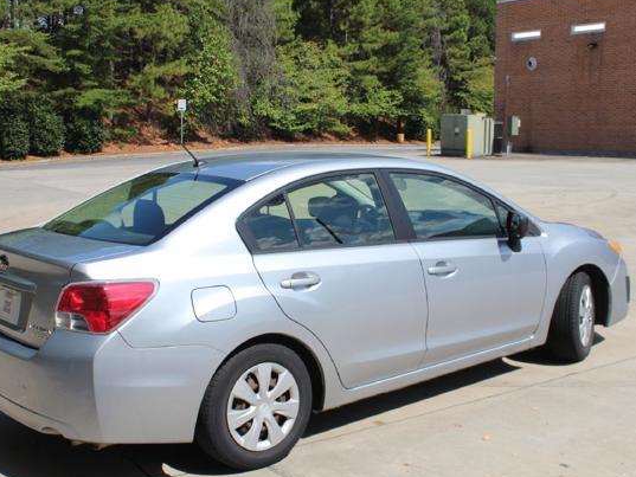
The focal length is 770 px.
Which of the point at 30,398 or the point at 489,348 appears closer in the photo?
the point at 30,398

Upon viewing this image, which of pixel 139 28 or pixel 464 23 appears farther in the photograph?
pixel 464 23

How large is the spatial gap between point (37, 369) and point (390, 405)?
2.22 m

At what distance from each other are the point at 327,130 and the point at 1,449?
49.5 metres

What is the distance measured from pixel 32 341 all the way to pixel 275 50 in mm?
44864

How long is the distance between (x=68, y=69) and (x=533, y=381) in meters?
35.8

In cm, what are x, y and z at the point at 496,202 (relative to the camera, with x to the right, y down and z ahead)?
(118, -24, 512)

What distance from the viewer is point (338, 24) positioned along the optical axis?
53.3 metres

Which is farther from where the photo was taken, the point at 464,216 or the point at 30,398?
the point at 464,216

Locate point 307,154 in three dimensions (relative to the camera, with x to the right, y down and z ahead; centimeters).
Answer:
(-7, -54, 494)

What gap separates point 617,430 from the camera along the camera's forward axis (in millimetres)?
4408

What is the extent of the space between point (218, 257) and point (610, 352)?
3594mm

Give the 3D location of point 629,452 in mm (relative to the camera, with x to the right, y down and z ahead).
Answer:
(1649, 1136, 4113)

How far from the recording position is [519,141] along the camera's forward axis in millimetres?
38229

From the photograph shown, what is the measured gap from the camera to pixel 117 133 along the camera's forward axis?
41137 mm

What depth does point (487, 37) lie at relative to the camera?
229 feet

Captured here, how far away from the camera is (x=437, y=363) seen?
4.64 metres

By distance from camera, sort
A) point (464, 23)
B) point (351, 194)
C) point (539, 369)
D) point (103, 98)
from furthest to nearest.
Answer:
point (464, 23) → point (103, 98) → point (539, 369) → point (351, 194)

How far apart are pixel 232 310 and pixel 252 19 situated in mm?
43282

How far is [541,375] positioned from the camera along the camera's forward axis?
5365 mm

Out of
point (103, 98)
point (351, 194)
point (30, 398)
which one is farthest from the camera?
point (103, 98)

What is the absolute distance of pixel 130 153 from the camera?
39.6m

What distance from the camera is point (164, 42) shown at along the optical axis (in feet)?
136
